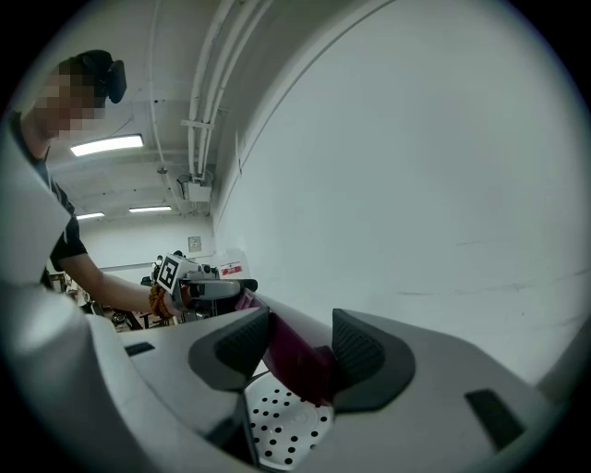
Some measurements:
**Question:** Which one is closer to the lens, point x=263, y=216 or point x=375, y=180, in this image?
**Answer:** Point x=375, y=180.

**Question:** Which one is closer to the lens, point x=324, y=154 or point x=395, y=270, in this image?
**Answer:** Point x=395, y=270.

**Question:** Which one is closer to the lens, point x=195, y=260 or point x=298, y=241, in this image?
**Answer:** Point x=298, y=241.

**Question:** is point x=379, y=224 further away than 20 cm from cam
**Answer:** Yes.

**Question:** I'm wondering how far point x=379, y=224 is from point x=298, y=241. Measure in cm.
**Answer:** 38.0 cm.

